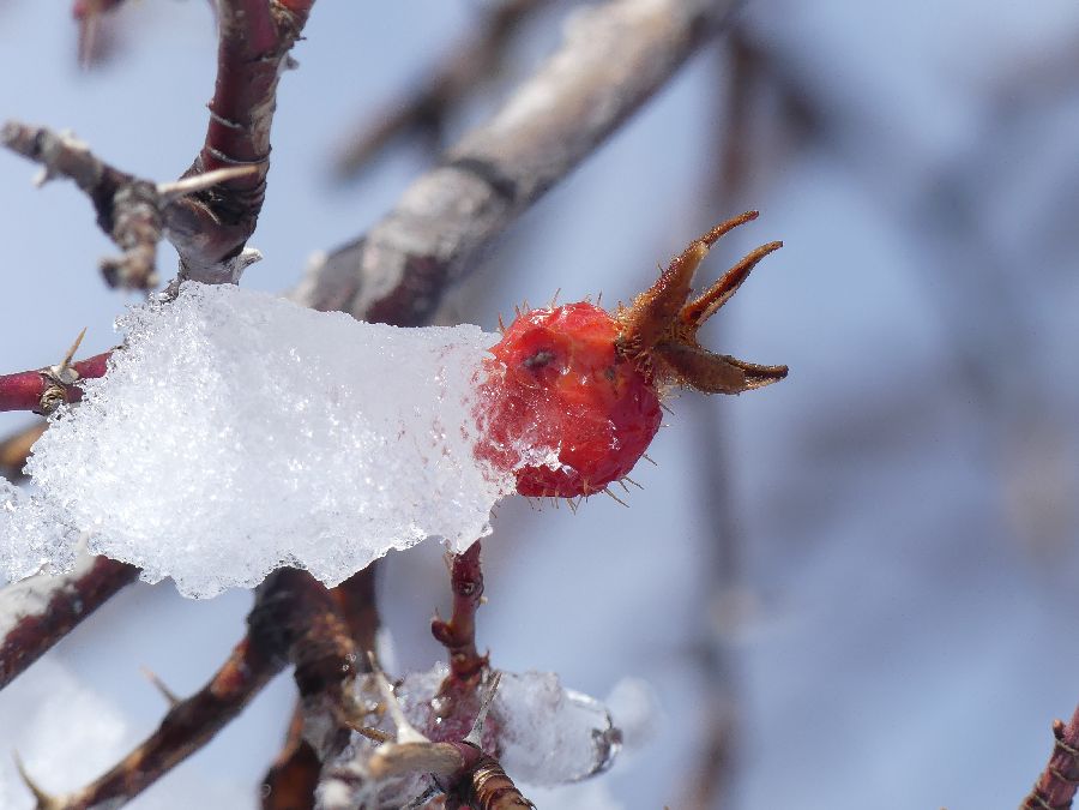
(1) How far into the scene is the dried brown sepal near [683, 317], counting from the camera?
Solution: 3.9 in from the camera.
(2) So how far is the dried brown sepal near [683, 317] from the spot at pixel [542, 399]?
Solution: I'd say 0.4 in.
(3) Give the 3D distance separating the spiny red fruit near [607, 377] and the spot at pixel [393, 354].
Solution: Approximately 0.5 in.
(4) Quick one: depth of the spiny red fruit near [607, 377]?
Solution: That's 3.9 in.
(5) What is the direct line distance between the spot at pixel [343, 400] and the spot at pixel [182, 366]?
Solution: About 0.4 in.
